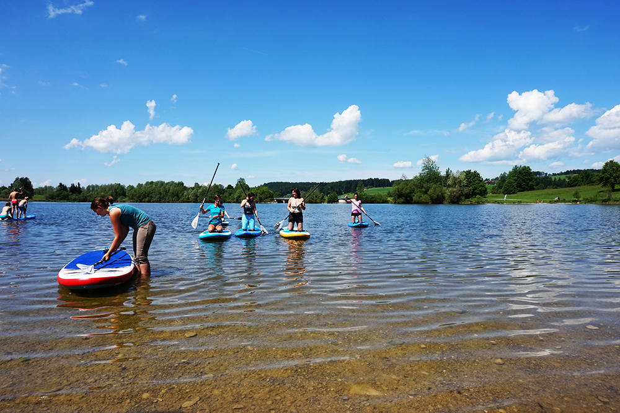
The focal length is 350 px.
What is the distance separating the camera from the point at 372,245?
48.3ft

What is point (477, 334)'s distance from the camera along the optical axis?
4.72 metres

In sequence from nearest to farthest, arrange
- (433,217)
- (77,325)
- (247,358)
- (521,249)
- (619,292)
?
1. (247,358)
2. (77,325)
3. (619,292)
4. (521,249)
5. (433,217)

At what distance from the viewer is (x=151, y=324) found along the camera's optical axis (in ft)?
17.0

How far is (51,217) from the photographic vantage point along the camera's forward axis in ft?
111

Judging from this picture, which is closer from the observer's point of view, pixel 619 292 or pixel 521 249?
pixel 619 292

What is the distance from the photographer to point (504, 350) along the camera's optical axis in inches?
166

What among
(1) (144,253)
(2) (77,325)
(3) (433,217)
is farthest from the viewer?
(3) (433,217)

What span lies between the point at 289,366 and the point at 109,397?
1728 millimetres

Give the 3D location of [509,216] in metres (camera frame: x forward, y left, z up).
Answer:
(39.25, -22.20, -1.07)

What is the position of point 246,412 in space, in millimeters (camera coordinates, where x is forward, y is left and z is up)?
(3018, 542, -1754)

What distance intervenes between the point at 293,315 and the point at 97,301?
3806 mm

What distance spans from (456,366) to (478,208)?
67.0 m

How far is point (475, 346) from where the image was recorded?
4320 millimetres

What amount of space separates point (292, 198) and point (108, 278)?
10.4m

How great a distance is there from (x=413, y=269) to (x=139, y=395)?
7.52 m

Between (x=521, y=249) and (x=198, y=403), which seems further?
(x=521, y=249)

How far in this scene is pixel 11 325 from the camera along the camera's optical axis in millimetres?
5215

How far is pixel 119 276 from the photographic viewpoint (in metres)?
7.14

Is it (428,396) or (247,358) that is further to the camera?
(247,358)

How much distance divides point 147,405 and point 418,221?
29.8 m

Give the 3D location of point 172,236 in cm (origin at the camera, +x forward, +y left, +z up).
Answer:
(1830, 711, -156)

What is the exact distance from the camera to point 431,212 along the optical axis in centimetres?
5028
